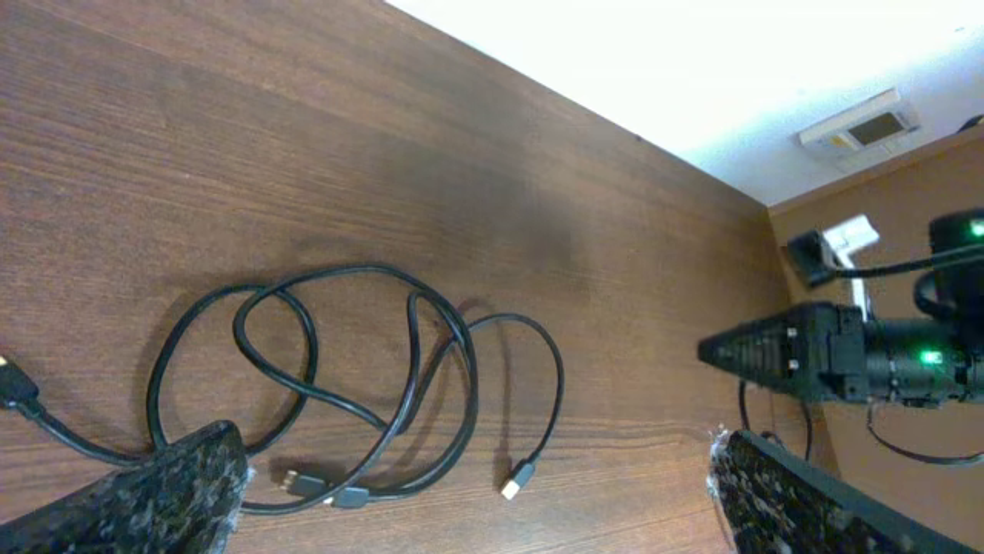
Compared with the jaws, is the small plug at (520, 474) on the left or the right? Use a full sentence.
The lateral correction needed for the small plug at (520, 474) is to the right.

Homework: given the wrist camera view, must the robot's hand move up or down to point directly at the small plug at (520, 474)? Use a full sentence.
From the wrist cam's viewpoint, getting the tool on the small plug at (520, 474) means going down.

depth of the small plug at (520, 474)
Use a full sentence.
From where the picture was taken, the small plug at (520, 474) is about 398 millimeters away.

